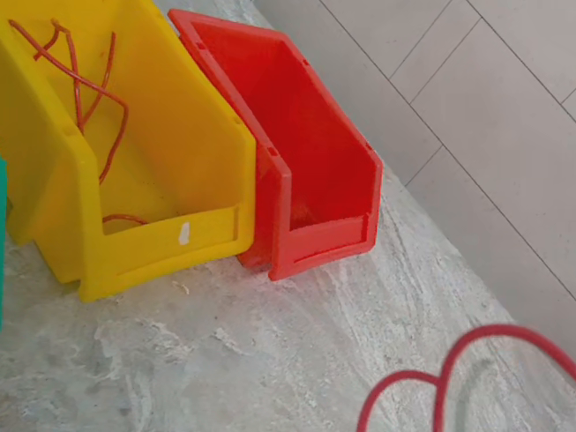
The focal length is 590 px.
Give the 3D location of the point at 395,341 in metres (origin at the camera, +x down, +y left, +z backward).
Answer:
(0.092, -0.086, -0.452)

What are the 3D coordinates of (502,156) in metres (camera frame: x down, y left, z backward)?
(-0.059, -0.233, -0.608)

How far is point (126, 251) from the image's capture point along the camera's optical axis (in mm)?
314

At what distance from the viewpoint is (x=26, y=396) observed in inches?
11.31

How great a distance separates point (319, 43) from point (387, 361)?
0.40 meters

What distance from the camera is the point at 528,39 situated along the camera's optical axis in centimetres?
56.8

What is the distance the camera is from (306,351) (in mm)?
394

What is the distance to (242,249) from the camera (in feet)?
1.24

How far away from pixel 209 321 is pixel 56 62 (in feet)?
0.58

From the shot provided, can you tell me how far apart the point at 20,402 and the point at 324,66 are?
0.52 m

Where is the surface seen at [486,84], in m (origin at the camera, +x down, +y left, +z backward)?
(-0.131, -0.213, -0.602)

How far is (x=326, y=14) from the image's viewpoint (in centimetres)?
69.5

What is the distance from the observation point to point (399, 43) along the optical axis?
2.133ft

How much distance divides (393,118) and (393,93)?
2.6 cm

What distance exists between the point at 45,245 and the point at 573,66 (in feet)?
1.59

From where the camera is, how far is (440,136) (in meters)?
0.65

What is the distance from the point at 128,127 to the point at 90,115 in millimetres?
25

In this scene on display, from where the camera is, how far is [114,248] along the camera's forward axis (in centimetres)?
30.7
